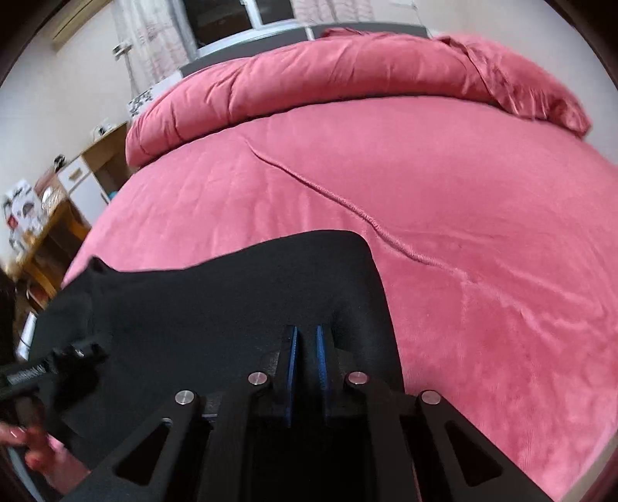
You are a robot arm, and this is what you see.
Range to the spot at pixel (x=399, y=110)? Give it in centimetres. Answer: Around 38.7 cm
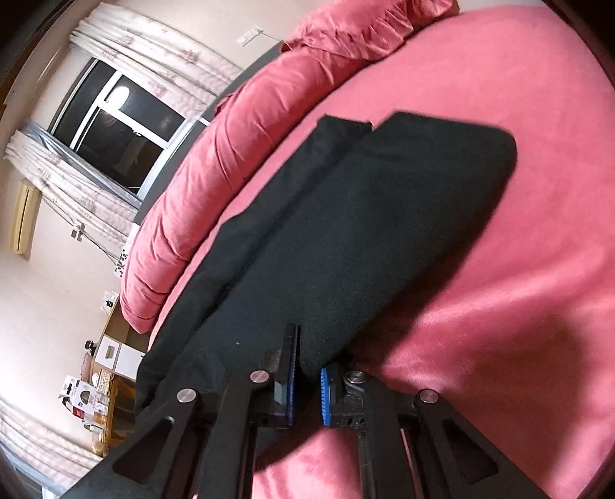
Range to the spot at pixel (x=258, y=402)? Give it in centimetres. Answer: Around 7.0 cm
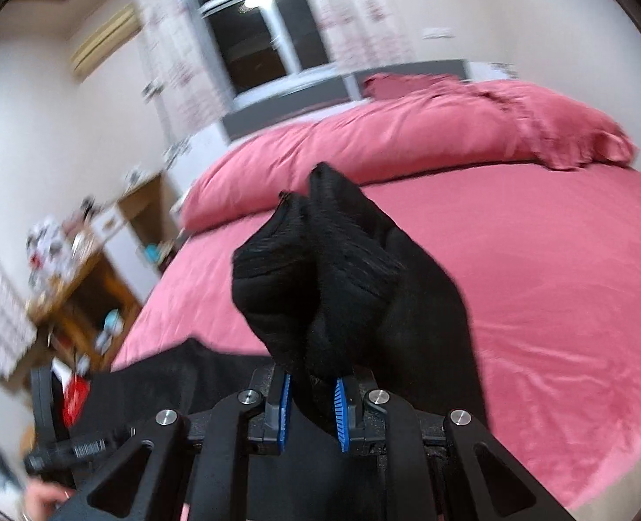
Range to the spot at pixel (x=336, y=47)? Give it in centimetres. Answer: Around 147.6 cm
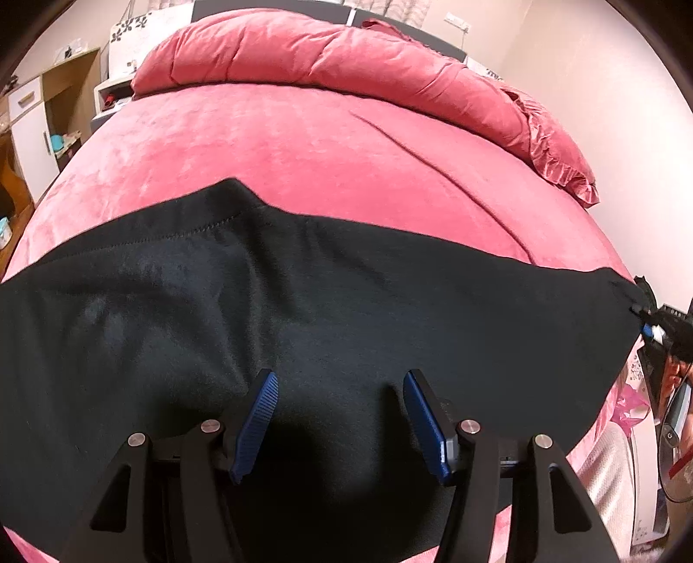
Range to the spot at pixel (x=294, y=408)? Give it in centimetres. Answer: Around 11.4 cm
